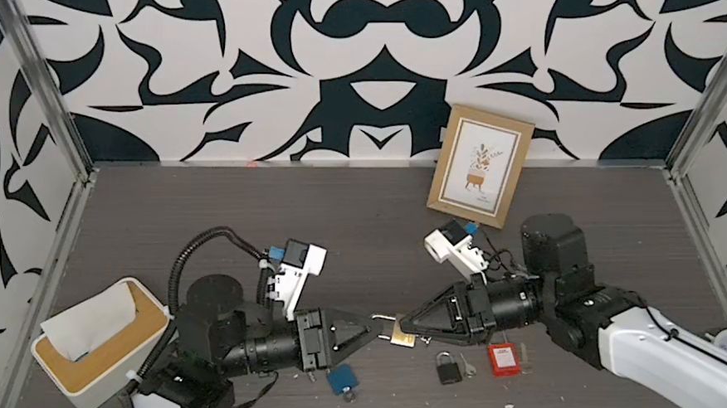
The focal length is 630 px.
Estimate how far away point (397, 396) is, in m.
0.934
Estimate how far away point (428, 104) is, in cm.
117.4
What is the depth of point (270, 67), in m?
1.125
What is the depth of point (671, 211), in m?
1.220
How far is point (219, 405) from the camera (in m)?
0.632
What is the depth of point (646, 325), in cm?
60.4
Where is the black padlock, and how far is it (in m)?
(448, 370), 0.963 m
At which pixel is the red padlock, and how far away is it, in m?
(504, 359), 0.961 m
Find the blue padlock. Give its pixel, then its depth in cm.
(343, 379), 95.2 cm
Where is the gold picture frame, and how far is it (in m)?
(480, 162), 1.118 m
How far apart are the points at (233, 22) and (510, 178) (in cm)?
54.1
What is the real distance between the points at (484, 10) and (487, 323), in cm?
59.5
